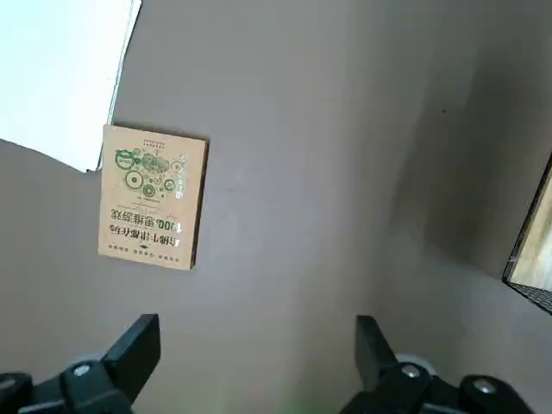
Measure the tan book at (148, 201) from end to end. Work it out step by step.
True span ≈ 23.3 cm
Edges: (141, 263), (157, 132)
Span in pixels = √((157 − 141)² + (263 − 132)²) = 132 px
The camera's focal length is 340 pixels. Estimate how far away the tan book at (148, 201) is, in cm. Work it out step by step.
Depth = focal length × true span ÷ span in pixels = 340 × 23.3 ÷ 132 = 60.0 cm
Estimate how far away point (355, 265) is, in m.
0.589
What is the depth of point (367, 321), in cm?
12.8
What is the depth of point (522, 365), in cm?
60.9
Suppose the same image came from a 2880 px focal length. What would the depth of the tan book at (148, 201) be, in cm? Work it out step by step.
Depth = focal length × true span ÷ span in pixels = 2880 × 23.3 ÷ 132 = 508.4 cm
